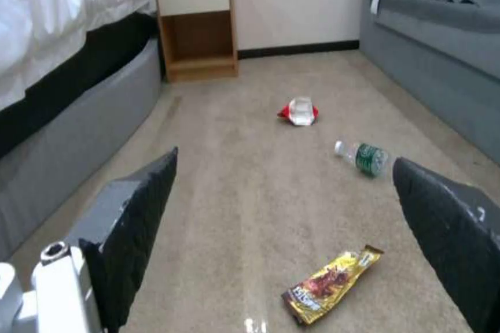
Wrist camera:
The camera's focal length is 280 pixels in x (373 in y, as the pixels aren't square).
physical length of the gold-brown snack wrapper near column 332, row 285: 21 centimeters
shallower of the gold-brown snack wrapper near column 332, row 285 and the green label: the gold-brown snack wrapper
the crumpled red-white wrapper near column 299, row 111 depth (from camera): 111 centimeters
